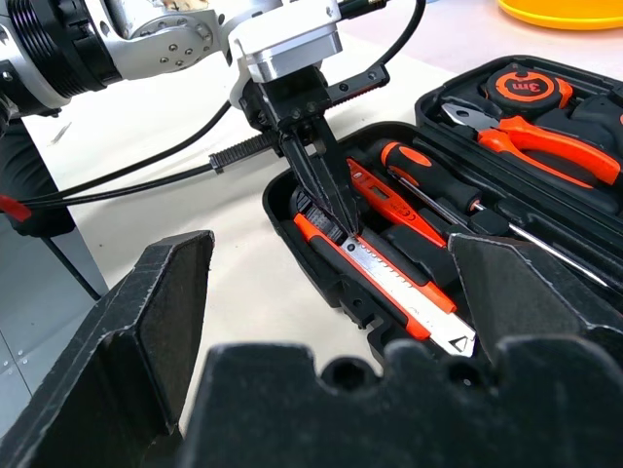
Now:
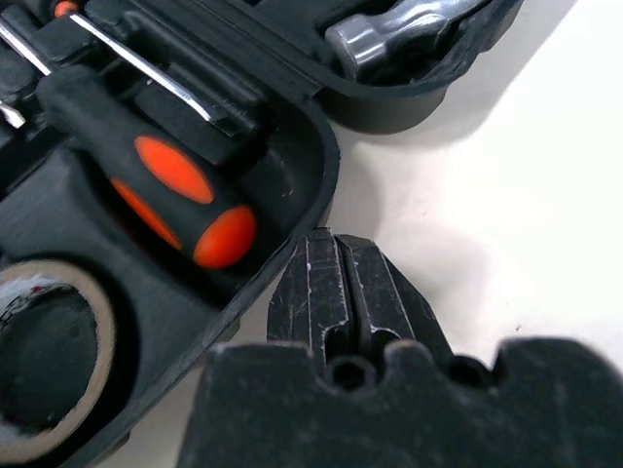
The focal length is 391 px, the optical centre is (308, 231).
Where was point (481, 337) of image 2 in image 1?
out of view
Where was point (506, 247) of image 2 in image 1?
out of view
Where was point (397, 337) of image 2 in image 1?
on the gripper
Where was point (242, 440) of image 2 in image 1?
on the gripper
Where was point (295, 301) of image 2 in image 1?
on the gripper
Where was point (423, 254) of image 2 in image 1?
out of view
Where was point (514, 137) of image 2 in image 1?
out of view
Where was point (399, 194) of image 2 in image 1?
out of view
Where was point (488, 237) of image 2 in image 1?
out of view
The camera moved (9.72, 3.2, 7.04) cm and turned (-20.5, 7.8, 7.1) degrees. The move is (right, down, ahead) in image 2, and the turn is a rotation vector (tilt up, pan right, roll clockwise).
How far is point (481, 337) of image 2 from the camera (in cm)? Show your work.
Same point in image 1: out of view, so can't triangulate
Depth by eye ≈ 11.9 cm
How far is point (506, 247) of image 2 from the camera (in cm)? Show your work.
Same point in image 1: out of view, so can't triangulate
Depth by eye ≈ 12.5 cm
